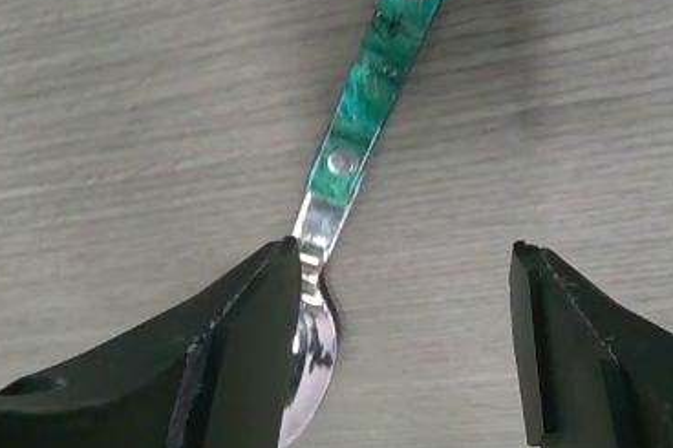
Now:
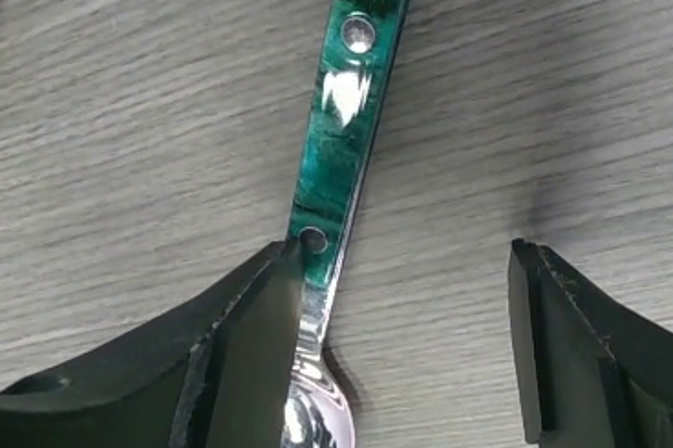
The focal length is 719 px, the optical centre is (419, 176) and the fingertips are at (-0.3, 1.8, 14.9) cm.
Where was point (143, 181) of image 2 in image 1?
[131, 37]
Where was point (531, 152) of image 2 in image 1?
[491, 37]
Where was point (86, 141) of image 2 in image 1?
out of view
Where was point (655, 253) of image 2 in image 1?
[587, 143]
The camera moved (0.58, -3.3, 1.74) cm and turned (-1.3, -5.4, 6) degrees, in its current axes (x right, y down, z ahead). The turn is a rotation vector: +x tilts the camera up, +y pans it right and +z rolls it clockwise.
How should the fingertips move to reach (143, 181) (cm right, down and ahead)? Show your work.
Same point in image 1: (131, 37)
Lens distortion: small
Without the rotation = (131, 37) rotated by (1.3, 5.4, -6) degrees = (193, 51)
Disparity in y = 51 − 181 = -130 px
Pixels from centre = 51 − 176 = -125 px
Depth = (focal length × move down − pixels from centre × move ahead) / disparity = (719 × (-3.3) − (-125) × 1.74) / (-130) = (-2372.7 − (-217.5)) / (-130) = -2155.2 / (-130) = 16.6 cm
Right of the camera = (x − centre x) × depth / focal length = (143 − 419) × 16.6 / 719 = -6.4 cm
Down from the camera = (y − centre y) × depth / focal length = (181 − 176) × 16.6 / 719 = 0.1 cm
From the fingertips = (right, down, depth) − fingertips = (-6.4, 0.1, 16.6) − (-0.3, 1.8, 14.9) = (-6.1, -1.7, 1.7) cm
Between the fingers? no
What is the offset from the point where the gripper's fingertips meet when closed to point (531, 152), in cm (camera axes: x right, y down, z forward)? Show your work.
Same point in image 1: (491, 37)
Lens distortion: small
Without the rotation = (491, 37) rotated by (1.3, 5.4, -6) degrees = (545, 8)
Disparity in y = 8 − 152 = -144 px
Pixels from centre = 8 − 176 = -168 px
Depth = (focal length × move down − pixels from centre × move ahead) / disparity = (719 × (-3.3) − (-168) × 1.74) / (-144) = (-2372.7 − (-292.32)) / (-144) = -2080.38 / (-144) = 14.4 cm
Right of the camera = (x − centre x) × depth / focal length = (531 − 419) × 14.4 / 719 = 2.2 cm
Down from the camera = (y − centre y) × depth / focal length = (152 − 176) × 14.4 / 719 = -0.5 cm
From the fingertips = (right, down, depth) − fingertips = (2.2, -0.5, 14.4) − (-0.3, 1.8, 14.9) = (2.5, -2.3, -0.5) cm
Between the fingers? no
